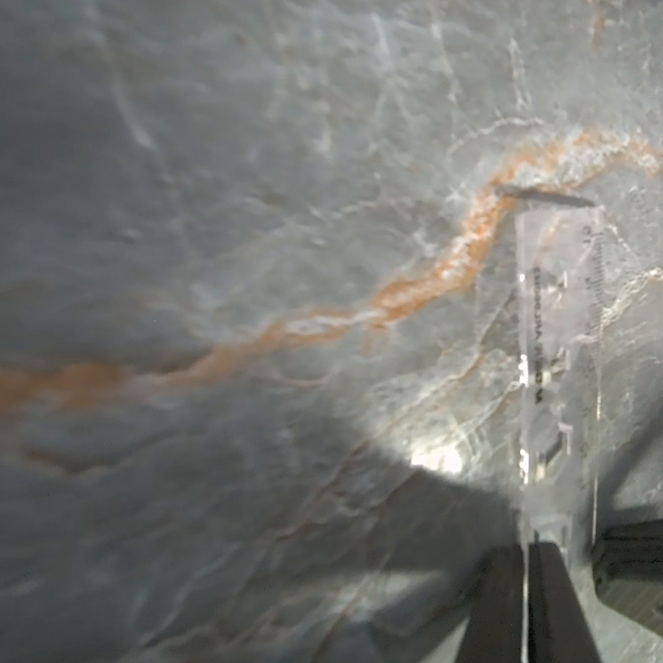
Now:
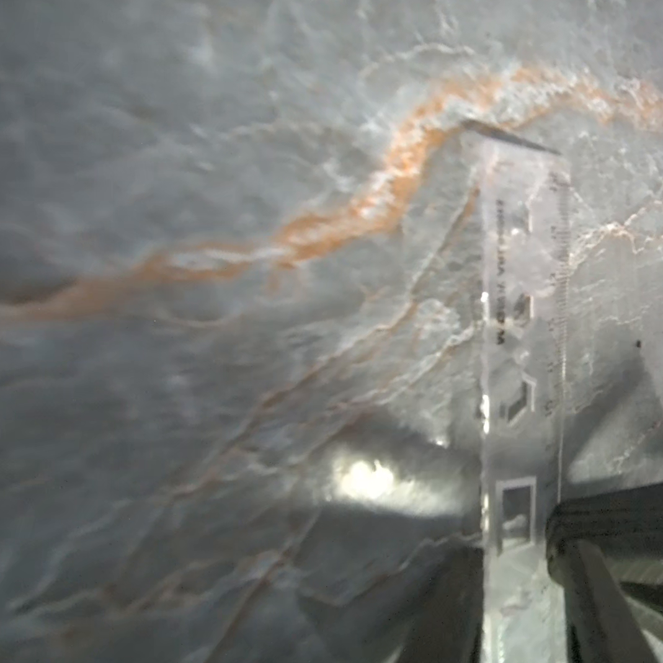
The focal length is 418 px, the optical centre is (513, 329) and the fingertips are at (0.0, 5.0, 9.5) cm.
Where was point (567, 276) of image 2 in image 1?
[612, 322]
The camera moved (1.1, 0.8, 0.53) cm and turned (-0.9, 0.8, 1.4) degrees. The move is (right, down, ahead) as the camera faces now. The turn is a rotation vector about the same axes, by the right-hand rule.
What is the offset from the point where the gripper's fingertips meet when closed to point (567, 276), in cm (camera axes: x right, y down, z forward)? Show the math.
Same point in image 1: (612, 322)
Lens distortion: small
Corrected for the turn = (612, 322) rotated by (0.9, -0.8, -1.4) degrees = (606, 313)
Parallax in x = 606 - 567 = 39 px
Pixels from centre = 606 - 513 = 93 px
Depth = (focal length × move right - pixels from centre × move ahead) / parallax = (418 × 1.1 - 93 × 0.53) / 39 = (459.8 - 49.29) / 39 = 410.51 / 39 = 10.5 cm
Right of the camera = (x - centre x) × depth / focal length = (567 - 513) × 10.5 / 418 = 1.4 cm
Down from the camera = (y - centre y) × depth / focal length = (276 - 329) × 10.5 / 418 = -1.3 cm
Offset = (right, down, depth) - fingertips = (1.4, -1.3, 10.5) - (0.0, 5.0, 9.5) = (1.4, -6.3, 1.0) cm
Between the fingers? no
